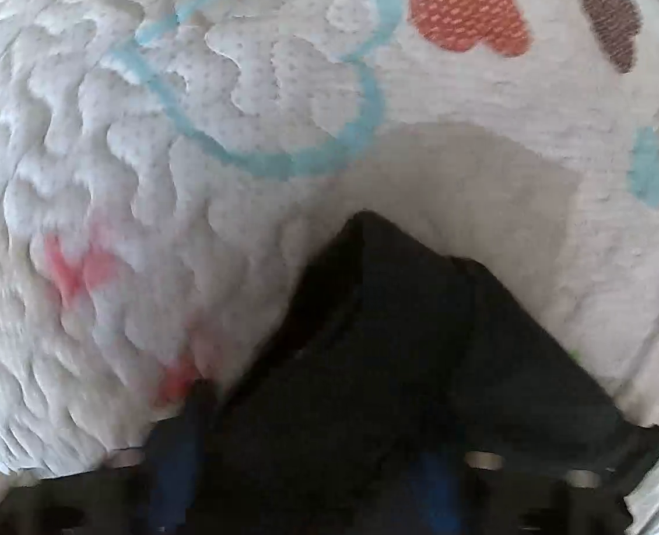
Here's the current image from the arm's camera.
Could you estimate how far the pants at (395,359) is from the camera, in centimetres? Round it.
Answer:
10 centimetres from the camera.
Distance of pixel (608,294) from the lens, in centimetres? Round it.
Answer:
15 centimetres.
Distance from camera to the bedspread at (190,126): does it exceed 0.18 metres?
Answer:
no
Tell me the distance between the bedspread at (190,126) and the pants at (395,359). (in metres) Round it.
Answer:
Roughly 0.10 metres.
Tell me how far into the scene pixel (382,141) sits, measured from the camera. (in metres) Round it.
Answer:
It's 0.12 metres away.
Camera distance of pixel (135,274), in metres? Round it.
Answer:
About 0.10 metres.
